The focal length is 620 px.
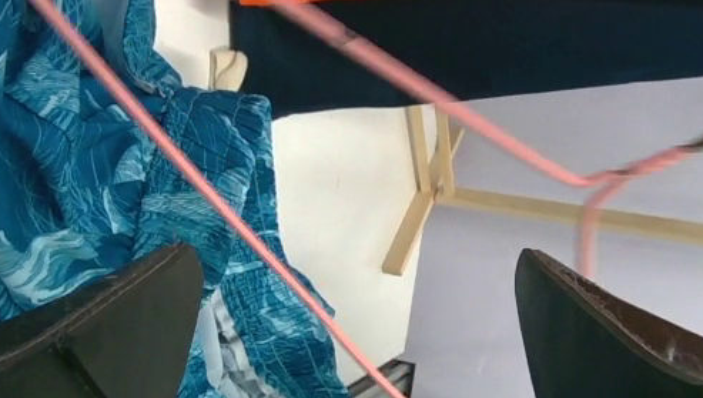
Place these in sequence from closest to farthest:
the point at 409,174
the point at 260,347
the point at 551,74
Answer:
1. the point at 551,74
2. the point at 260,347
3. the point at 409,174

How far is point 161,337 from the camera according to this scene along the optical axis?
12.6cm

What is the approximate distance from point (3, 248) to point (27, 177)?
27 mm

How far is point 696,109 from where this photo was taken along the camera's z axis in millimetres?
768

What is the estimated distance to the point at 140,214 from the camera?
0.251 metres

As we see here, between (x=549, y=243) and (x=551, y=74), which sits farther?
(x=549, y=243)

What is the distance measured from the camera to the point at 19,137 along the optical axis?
7.68 inches

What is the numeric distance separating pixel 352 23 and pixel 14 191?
0.215m

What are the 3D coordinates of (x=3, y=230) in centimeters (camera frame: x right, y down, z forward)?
(-11.8, 1.1, 21.3)

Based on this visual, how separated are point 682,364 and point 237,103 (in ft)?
0.790

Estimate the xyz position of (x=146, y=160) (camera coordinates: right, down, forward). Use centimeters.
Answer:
(-8.1, -1.5, 24.9)

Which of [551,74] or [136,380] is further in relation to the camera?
[551,74]

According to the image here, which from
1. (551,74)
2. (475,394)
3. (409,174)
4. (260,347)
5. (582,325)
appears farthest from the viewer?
(475,394)

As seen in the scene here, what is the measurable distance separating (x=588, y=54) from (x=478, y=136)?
1.798 ft

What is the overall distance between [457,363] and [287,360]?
519mm

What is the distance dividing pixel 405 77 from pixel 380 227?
34.1cm

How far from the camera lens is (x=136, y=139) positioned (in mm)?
246

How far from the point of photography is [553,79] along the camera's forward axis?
0.340 m

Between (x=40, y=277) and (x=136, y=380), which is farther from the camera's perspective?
(x=40, y=277)

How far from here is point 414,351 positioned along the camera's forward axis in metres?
0.893

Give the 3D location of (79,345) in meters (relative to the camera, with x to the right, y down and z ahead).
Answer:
(-0.040, 0.022, 0.092)

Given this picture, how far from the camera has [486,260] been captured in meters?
0.860

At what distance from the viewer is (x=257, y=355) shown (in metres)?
0.389
